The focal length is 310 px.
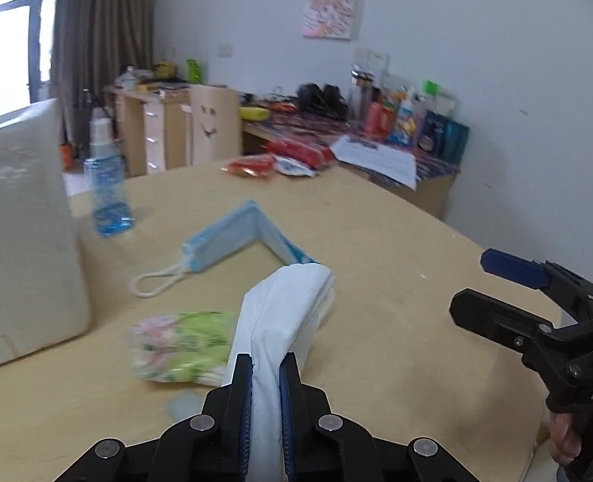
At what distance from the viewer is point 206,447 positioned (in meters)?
0.064

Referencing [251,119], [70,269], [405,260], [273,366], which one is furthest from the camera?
[251,119]

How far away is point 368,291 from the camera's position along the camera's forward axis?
0.290m

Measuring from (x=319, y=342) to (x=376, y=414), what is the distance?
7.1 centimetres

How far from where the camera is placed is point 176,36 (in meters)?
2.229

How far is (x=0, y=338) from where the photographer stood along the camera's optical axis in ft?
0.438

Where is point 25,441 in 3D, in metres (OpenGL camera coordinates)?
(-0.168, -0.119, -0.104)

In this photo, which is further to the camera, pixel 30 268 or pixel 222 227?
pixel 222 227

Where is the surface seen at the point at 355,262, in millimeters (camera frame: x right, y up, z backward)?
(64, -22, -329)

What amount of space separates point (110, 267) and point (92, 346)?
0.097m

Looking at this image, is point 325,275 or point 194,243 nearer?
point 325,275

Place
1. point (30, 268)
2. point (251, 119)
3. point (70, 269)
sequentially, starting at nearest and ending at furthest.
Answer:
point (30, 268) → point (70, 269) → point (251, 119)

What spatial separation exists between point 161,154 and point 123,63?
2.100m

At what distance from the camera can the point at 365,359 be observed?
220 mm

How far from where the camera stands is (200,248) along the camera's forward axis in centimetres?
26.2

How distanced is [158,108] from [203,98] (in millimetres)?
685

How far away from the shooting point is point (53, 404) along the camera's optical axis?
13.4cm

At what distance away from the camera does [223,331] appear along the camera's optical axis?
0.578 ft

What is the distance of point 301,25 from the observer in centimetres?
128.7

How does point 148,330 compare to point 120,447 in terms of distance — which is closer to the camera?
point 120,447

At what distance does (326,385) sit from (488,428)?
0.460 ft

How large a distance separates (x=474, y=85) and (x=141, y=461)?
1.190m

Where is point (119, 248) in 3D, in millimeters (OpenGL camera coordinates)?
(-184, -3, -286)
